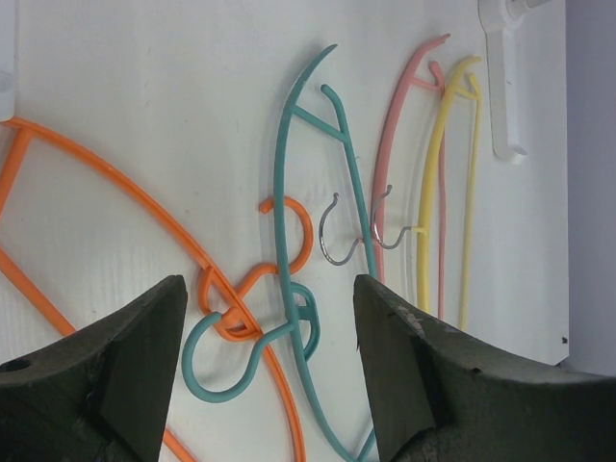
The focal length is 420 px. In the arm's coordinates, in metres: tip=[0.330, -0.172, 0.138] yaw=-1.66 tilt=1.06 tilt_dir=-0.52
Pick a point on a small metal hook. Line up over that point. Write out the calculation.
Small metal hook: at (337, 262)
Where the gripper would land: (146, 269)
Offset right in the image ≈ 0.155 m
Offset up in the image ≈ 0.000 m
Image right, in the arm's axes = (cos(yaw), sin(yaw)) = (cos(-1.66), sin(-1.66)) = (-0.089, -0.996)
Image up, in the arm's axes = (-sin(yaw), cos(yaw)) = (0.996, -0.089)
Move = offset right × image right + offset up × image up = 0.155 × (-0.089, -0.996) + 0.000 × (0.996, -0.089) = (-0.014, -0.154) m
Target = tip + move = (0.330, -0.172) + (-0.014, -0.154) = (0.316, -0.326) m
Distance to move = √((-0.014)² + (-0.154)²) = 0.155 m
Lined up before the move (within 0.02 m)? 0.155 ≥ 0.02, so no
